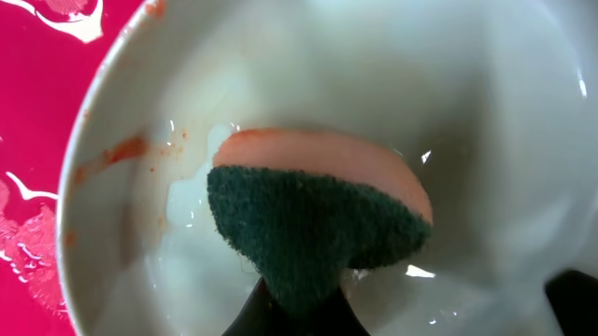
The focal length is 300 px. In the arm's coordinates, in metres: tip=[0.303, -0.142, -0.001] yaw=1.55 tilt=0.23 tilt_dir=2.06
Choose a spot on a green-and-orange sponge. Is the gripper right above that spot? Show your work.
Green-and-orange sponge: pixel (318, 219)
Going straight down, the gripper lands at: (292, 262)
Offset right in the image ~ 0.001 m
Offset up in the image ~ 0.029 m
Image right, in the arm's axes = (cos(yaw), sin(yaw)) = (cos(1.55), sin(1.55)) = (0.021, 1.000)
Image up, in the arm's axes = (-sin(yaw), cos(yaw)) = (-1.000, 0.021)
Move = offset right * image right + offset up * image up = 0.001 * (0.021, 1.000) + 0.029 * (-1.000, 0.021) = (-0.029, 0.002) m
New position = tip + move = (0.303, -0.142) + (-0.029, 0.002) = (0.274, -0.140) m
Length of the move = sqrt((-0.029)**2 + 0.002**2) = 0.029 m
Lined up (within 0.02 m)? 0.029 >= 0.02, so no
